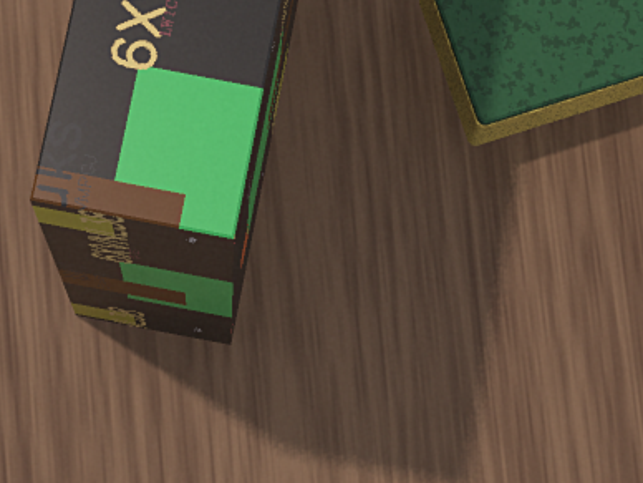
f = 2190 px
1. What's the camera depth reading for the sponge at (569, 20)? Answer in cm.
82.7 cm
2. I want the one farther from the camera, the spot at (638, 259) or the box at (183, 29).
the spot at (638, 259)
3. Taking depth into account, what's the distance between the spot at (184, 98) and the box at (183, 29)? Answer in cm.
2.1 cm
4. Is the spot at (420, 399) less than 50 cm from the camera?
no
